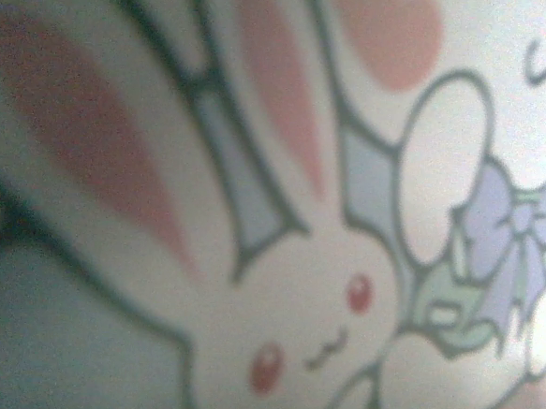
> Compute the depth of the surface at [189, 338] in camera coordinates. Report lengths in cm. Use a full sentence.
Seen from the camera, the surface at [189, 338] lies at a depth of 2.1 cm.
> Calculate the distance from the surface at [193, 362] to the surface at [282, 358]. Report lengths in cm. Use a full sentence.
Measured point to point, the surface at [193, 362] and the surface at [282, 358] are 0.6 cm apart.
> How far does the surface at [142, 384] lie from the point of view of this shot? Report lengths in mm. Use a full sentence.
From the viewpoint of this photo, the surface at [142, 384] is 19 mm away.
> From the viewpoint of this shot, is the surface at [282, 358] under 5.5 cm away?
yep
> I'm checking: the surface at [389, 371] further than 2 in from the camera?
nope
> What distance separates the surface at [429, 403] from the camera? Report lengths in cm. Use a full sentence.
The distance from the camera to the surface at [429, 403] is 3.2 cm.
